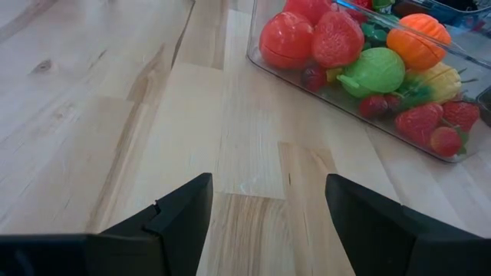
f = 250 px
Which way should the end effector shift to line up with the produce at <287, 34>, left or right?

right

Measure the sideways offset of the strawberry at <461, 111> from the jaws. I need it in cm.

right 17.7 cm

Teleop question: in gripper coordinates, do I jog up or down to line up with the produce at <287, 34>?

up

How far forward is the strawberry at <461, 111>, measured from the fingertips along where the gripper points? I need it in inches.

4.5 in

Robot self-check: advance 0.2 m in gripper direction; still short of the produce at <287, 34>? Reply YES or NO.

NO

